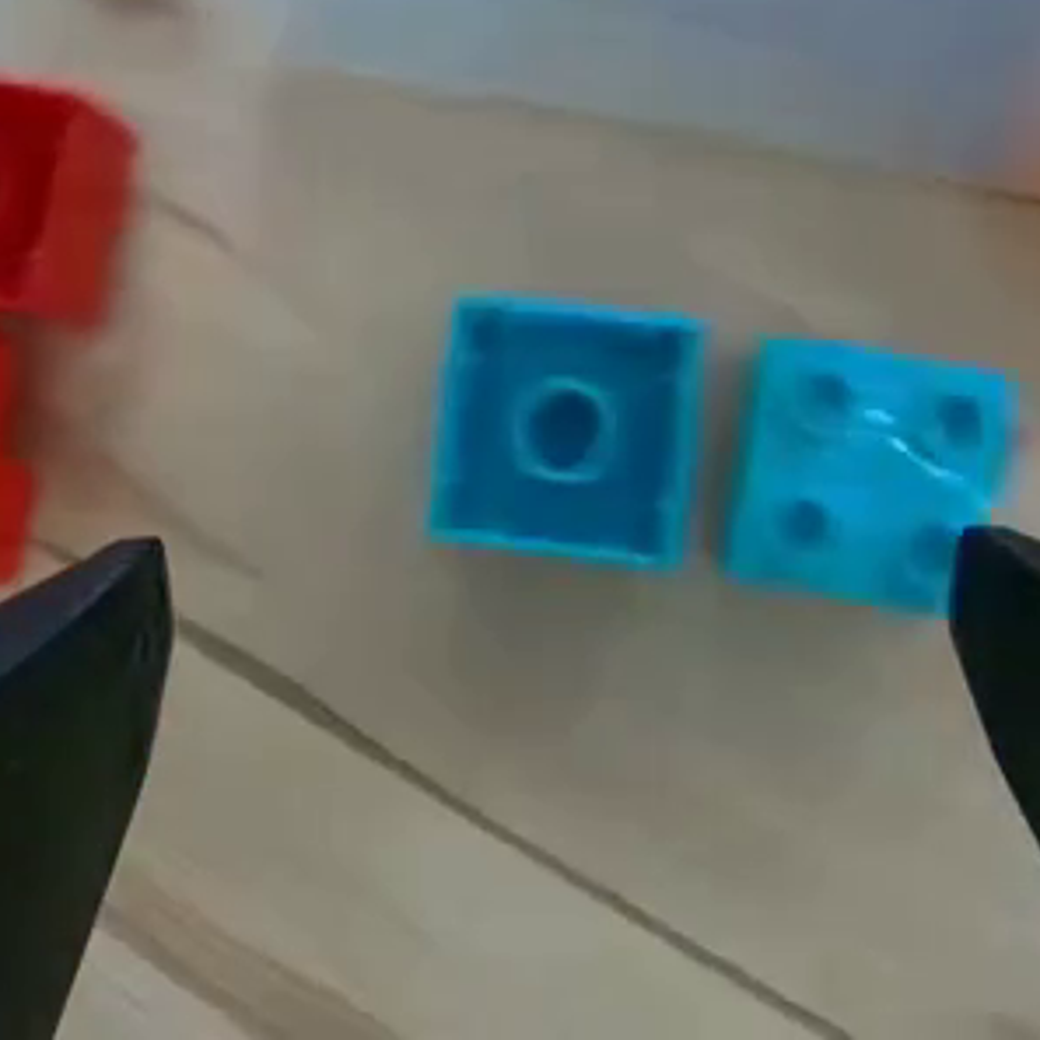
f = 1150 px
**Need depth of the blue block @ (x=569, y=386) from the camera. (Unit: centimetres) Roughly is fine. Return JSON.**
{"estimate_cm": 15}

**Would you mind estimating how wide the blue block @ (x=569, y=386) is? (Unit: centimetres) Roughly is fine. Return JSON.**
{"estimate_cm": 3}

